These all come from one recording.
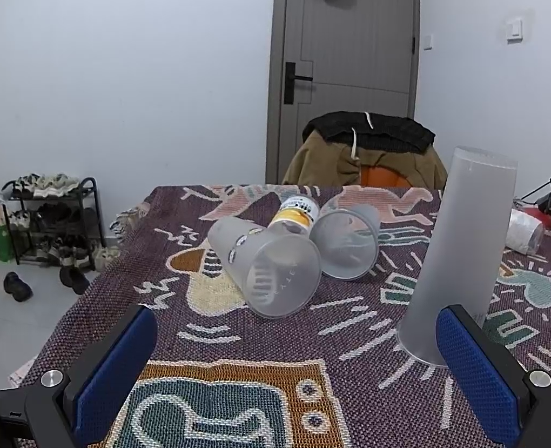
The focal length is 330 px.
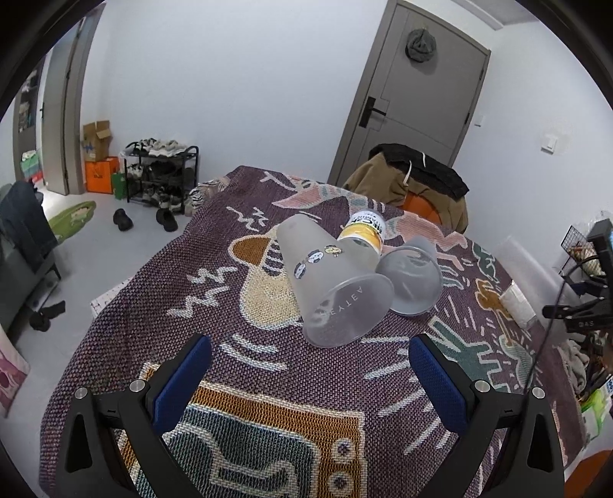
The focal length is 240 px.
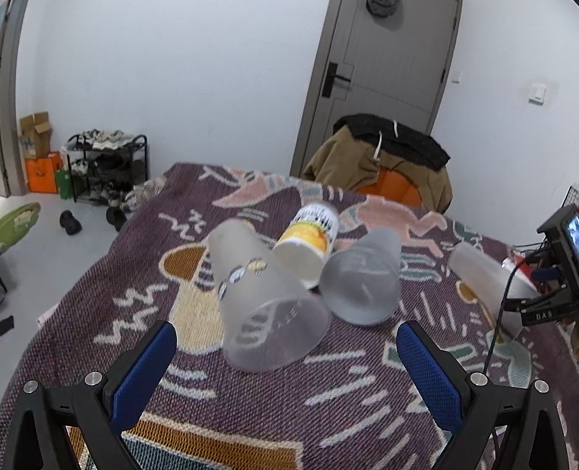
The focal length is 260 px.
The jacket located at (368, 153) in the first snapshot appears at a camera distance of 47.2 in.
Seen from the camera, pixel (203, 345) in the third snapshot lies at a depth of 8.3 in.
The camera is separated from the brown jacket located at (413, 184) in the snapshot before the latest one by 38.3 in.
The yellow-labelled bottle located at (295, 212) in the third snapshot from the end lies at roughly 17.2 in from the camera.
